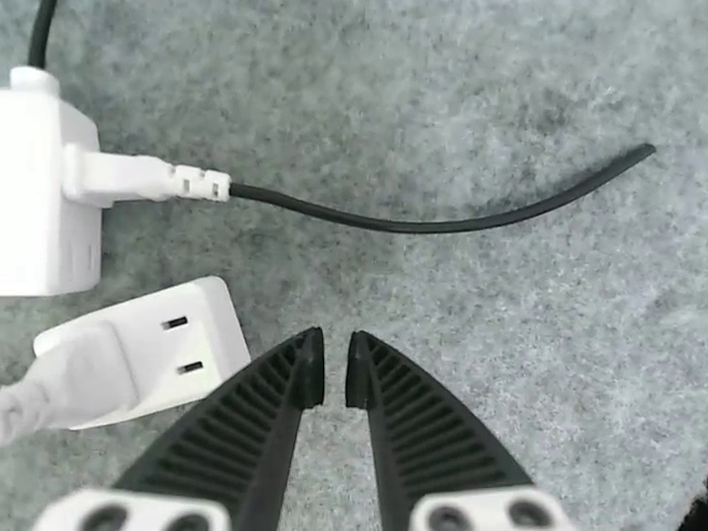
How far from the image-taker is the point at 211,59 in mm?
145

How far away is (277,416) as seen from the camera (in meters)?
0.096

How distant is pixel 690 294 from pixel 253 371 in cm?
13.5

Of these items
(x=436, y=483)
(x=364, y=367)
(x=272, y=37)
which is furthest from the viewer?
(x=272, y=37)

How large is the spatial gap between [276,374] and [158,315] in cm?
4.0

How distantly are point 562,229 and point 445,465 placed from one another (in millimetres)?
93

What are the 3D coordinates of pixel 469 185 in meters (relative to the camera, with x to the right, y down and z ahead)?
(0.031, -0.024, 0.150)

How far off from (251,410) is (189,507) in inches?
0.99

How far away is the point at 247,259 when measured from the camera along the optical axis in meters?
0.148

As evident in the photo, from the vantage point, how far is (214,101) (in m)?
0.146

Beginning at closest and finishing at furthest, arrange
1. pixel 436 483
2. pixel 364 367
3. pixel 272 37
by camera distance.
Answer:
pixel 436 483, pixel 364 367, pixel 272 37

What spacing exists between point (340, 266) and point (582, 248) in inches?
2.92

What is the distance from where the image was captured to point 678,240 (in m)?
0.154

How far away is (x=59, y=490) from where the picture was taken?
14.9 centimetres

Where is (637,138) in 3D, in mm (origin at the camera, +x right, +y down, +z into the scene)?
(83, -39, 152)

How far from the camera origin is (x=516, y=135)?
0.492 ft

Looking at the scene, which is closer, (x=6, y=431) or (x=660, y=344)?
(x=6, y=431)

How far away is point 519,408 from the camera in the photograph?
0.507 feet

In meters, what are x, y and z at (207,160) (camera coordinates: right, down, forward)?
(-0.046, -0.031, 0.146)

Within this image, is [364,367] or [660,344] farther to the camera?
[660,344]

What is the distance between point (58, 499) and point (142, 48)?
0.445 ft

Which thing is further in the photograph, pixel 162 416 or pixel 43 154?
pixel 162 416

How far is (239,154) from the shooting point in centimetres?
14.7
